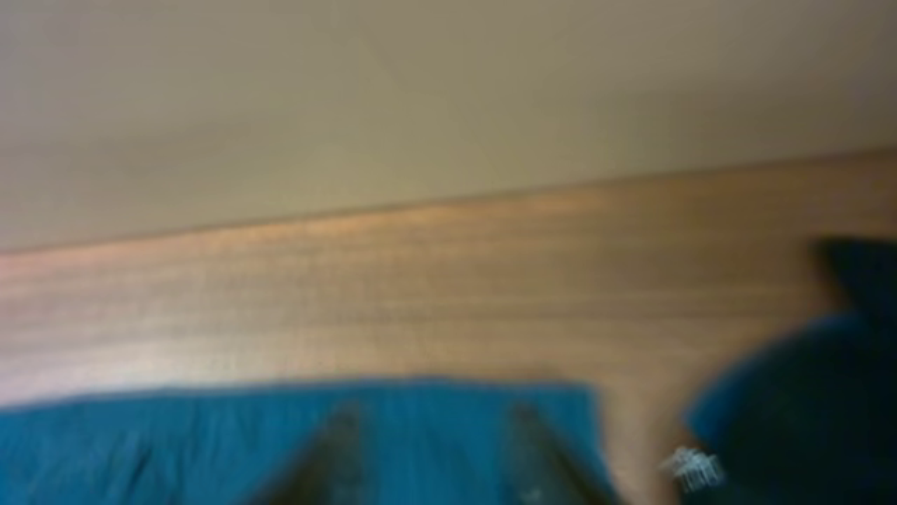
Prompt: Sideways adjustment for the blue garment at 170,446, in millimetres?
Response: About 181 mm to the left, I think.

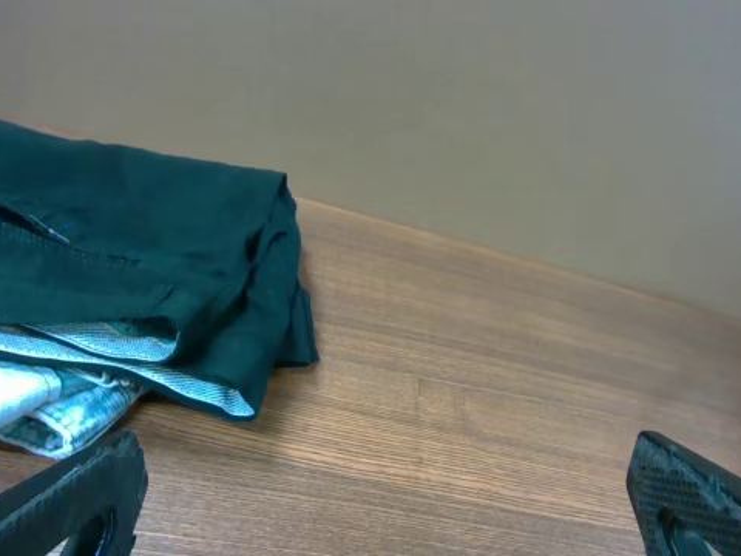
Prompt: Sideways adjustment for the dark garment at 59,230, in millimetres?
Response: About 204 mm to the left, I think.

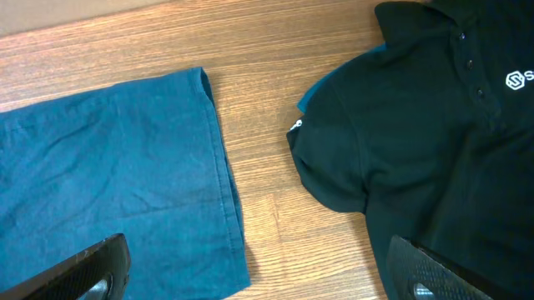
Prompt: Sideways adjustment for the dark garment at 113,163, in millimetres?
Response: About 178 mm to the left, I think.

